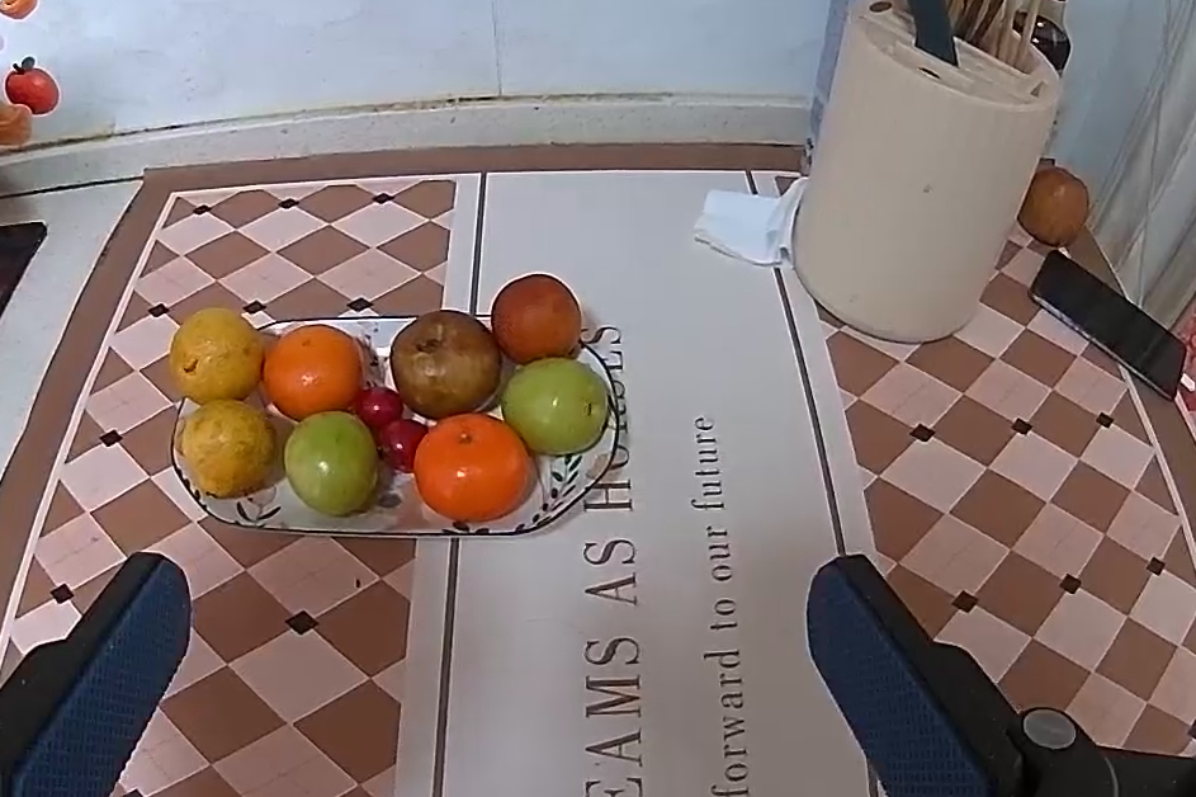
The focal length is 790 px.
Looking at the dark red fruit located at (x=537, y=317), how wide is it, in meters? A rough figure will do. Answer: 0.05
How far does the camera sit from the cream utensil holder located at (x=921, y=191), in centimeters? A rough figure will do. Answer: 42
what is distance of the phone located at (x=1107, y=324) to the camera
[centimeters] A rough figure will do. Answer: 48
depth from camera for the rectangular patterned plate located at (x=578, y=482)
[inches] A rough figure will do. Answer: 17
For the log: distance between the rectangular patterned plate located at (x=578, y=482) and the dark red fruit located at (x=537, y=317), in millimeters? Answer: 96
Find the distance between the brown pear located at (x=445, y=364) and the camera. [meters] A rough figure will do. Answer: 0.44
